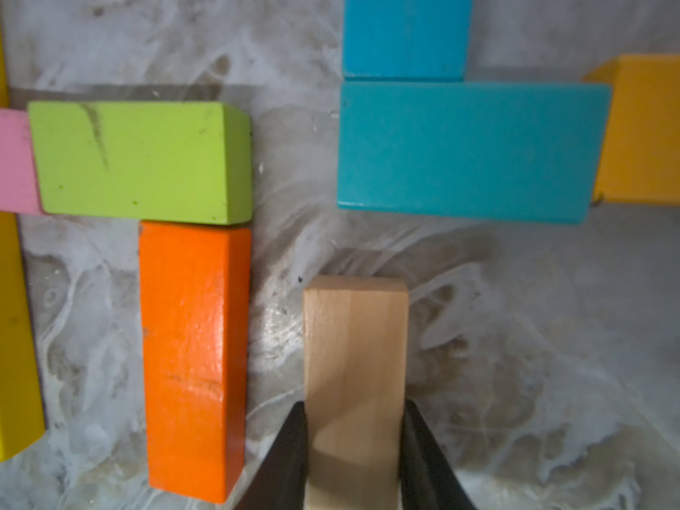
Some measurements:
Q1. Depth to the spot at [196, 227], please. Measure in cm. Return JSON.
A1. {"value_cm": 8.4}

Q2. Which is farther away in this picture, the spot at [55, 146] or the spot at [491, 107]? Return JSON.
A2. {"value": "spot at [55, 146]"}

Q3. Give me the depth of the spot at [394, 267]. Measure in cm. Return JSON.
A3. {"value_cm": 8.9}

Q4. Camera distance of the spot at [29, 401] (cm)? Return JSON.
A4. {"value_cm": 12.1}

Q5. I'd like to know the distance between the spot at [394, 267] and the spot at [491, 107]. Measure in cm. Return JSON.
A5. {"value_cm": 4.7}

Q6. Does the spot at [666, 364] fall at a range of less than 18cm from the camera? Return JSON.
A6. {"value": true}

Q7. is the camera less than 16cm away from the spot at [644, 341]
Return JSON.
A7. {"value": true}

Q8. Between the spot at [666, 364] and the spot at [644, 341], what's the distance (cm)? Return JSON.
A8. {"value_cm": 0.9}

